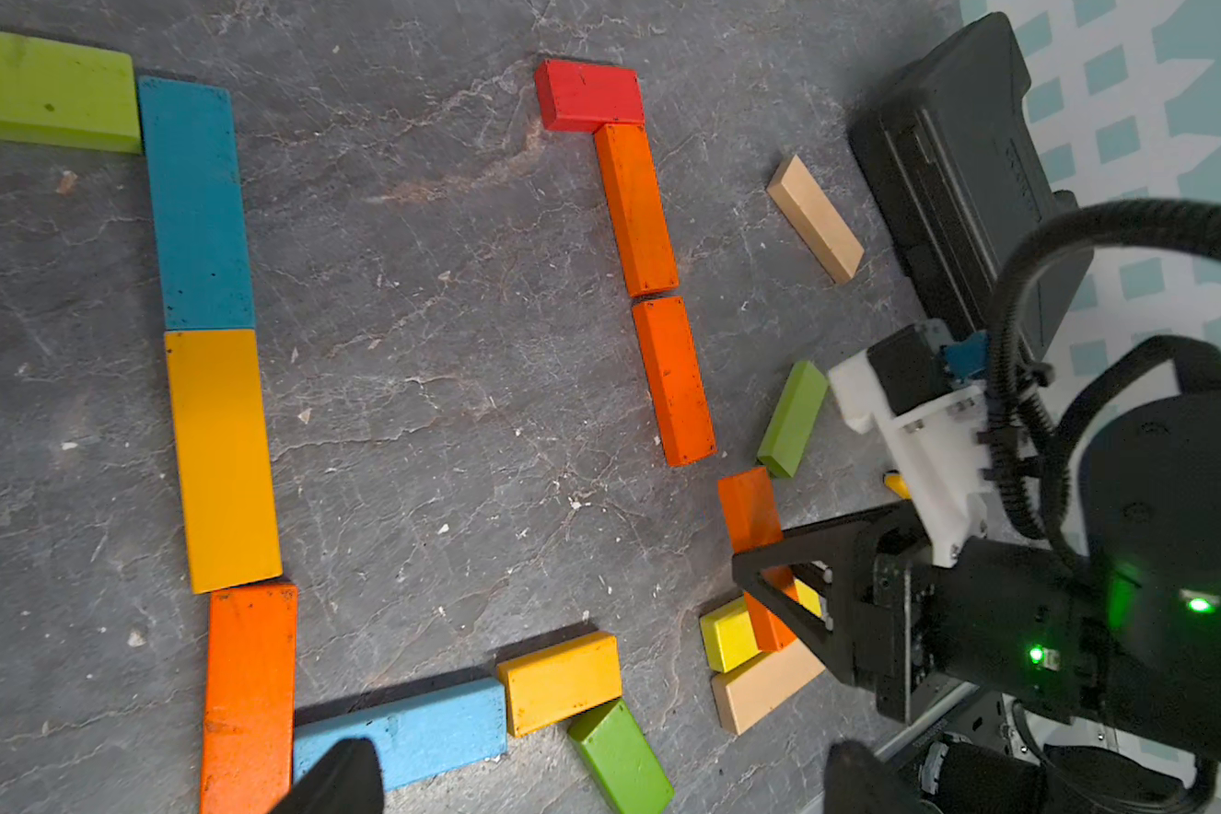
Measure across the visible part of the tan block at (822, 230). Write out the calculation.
True size ≈ 9.6 cm
Edges: (777, 167), (855, 275)
Apparent size = √((855 − 777)² + (275 − 167)²) = 133 px
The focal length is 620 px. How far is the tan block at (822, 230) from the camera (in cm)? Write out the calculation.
Depth = focal length × true size ÷ apparent size = 620 × 9.6 ÷ 133 = 44.8 cm
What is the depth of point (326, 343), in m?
0.27
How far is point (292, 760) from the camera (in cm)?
23.4
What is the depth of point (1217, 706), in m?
0.17
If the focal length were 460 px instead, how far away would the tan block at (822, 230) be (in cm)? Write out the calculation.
Depth = focal length × true size ÷ apparent size = 460 × 9.6 ÷ 133 = 33.2 cm
